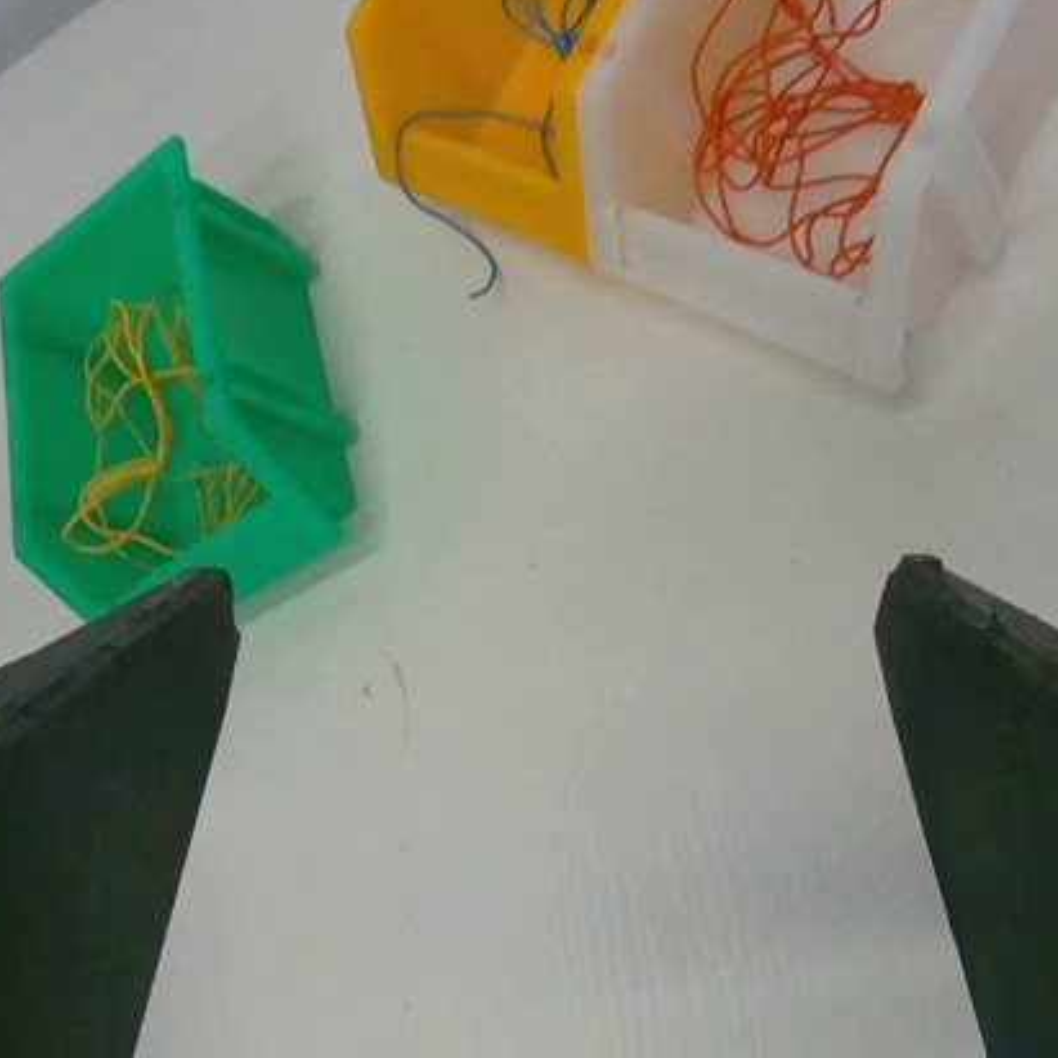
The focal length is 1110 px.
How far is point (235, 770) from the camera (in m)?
0.455
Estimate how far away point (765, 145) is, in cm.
38.6
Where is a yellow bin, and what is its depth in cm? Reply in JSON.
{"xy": [477, 29], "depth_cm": 44.6}
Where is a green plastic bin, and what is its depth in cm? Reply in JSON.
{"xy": [256, 413], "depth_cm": 41.4}
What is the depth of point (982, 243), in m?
0.330
